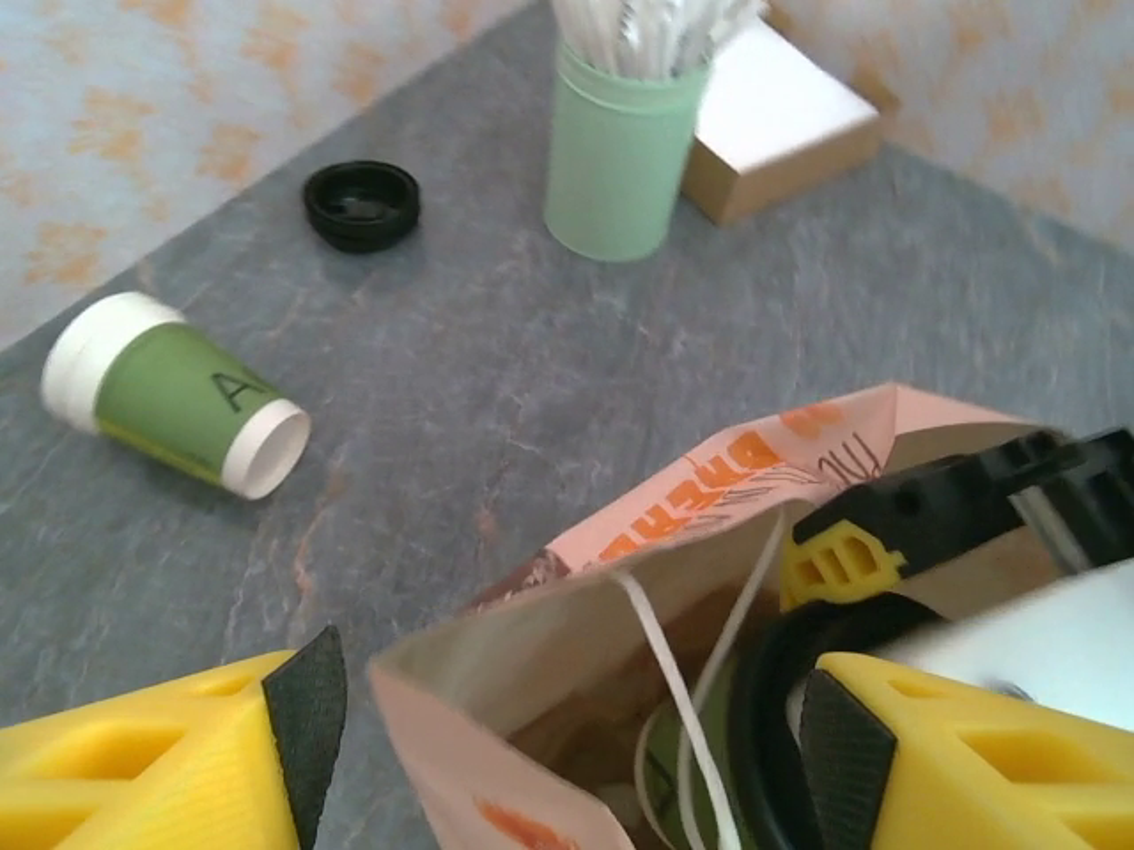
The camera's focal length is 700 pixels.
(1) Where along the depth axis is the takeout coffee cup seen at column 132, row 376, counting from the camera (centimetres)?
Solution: 38.8 centimetres
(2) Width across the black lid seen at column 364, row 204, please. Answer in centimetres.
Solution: 8.6 centimetres
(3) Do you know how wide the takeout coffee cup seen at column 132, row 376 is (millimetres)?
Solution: 72 millimetres
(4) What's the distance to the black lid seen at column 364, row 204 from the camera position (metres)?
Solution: 0.560 metres
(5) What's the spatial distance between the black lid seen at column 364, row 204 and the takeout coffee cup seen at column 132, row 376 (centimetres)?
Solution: 24.3 centimetres
